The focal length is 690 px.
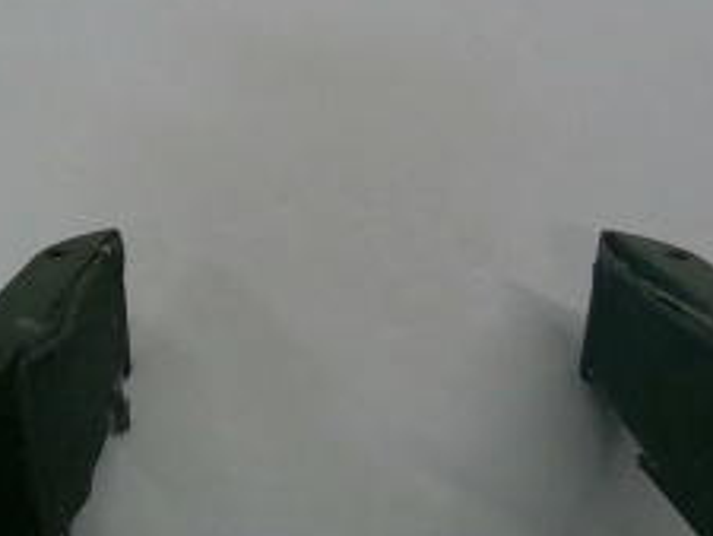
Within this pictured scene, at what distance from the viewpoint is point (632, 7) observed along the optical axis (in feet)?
0.549

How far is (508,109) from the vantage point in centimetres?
15.5

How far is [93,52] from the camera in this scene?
0.148 m

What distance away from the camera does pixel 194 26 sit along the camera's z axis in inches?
6.09

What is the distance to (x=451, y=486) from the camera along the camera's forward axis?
0.408 feet

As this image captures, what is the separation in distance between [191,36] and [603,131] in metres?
0.094

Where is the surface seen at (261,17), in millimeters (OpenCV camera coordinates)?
(-22, -59, 158)

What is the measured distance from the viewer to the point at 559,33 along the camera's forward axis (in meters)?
0.163

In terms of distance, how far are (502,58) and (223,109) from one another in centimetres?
6.5

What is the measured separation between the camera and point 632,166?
0.151 metres

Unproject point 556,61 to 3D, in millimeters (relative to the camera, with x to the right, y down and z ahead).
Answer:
(46, -48, 160)

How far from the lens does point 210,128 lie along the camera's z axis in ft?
0.477

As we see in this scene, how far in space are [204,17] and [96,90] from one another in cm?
3.1

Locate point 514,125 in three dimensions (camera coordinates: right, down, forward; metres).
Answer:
(0.035, -0.032, 0.154)

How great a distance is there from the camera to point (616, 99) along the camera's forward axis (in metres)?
0.157

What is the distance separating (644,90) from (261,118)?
0.284ft
